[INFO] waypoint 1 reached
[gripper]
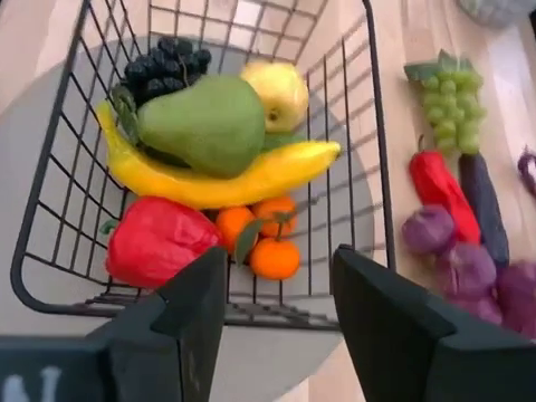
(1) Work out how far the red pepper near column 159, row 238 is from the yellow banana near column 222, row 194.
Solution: 2.6 in
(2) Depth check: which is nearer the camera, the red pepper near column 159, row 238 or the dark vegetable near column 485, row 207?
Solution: The red pepper
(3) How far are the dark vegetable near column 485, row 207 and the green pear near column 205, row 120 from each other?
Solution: 12.9 in
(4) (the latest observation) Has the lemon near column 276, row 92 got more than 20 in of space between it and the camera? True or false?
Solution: False
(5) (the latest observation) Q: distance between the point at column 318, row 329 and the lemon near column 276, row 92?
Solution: 8.2 in
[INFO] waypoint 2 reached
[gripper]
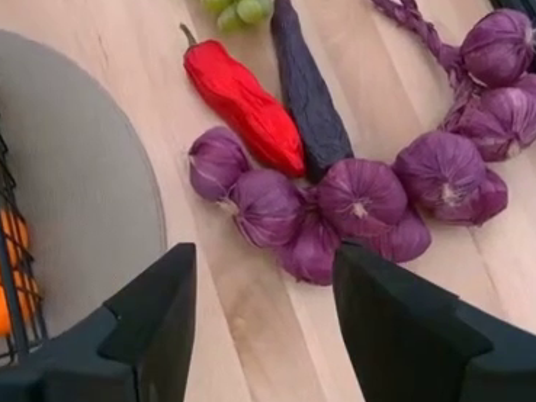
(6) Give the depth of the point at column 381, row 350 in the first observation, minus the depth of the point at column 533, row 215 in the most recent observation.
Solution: -11.4 in
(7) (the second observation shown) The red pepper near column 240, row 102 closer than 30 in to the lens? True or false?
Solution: True
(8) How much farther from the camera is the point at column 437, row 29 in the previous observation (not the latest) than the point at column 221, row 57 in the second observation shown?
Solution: 7.5 in
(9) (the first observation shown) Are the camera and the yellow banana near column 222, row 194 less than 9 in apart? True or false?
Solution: False
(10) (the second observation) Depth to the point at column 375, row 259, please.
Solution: 4.0 in
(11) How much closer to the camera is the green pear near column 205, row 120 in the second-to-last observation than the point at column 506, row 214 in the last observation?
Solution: 4.6 in
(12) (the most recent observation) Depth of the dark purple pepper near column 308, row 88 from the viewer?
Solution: 13.3 in
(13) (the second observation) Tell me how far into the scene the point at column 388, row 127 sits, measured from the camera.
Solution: 14.6 in
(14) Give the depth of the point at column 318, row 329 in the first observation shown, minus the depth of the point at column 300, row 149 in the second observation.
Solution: -4.6 in
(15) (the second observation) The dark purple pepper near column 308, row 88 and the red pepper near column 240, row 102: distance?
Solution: 2.0 in
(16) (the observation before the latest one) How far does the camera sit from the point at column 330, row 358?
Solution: 13.2 in
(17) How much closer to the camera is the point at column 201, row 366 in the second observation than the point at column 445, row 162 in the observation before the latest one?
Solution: 5.0 in
